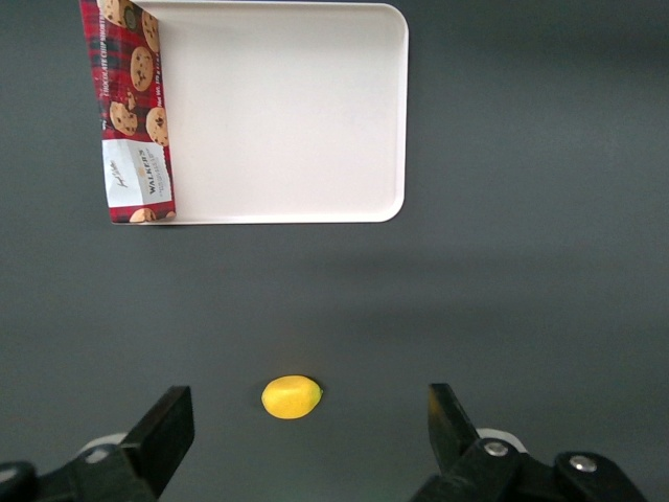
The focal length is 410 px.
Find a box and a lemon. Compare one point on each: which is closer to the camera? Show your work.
Box: at (131, 116), depth ≈ 45.7 cm
Lemon: at (291, 395), depth ≈ 56.5 cm
Depths: 45.7 < 56.5
Closer to the camera: box
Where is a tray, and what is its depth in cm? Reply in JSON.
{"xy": [304, 116], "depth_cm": 51.9}
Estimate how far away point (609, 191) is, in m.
0.556
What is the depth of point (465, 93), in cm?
52.1
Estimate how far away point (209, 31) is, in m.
0.494
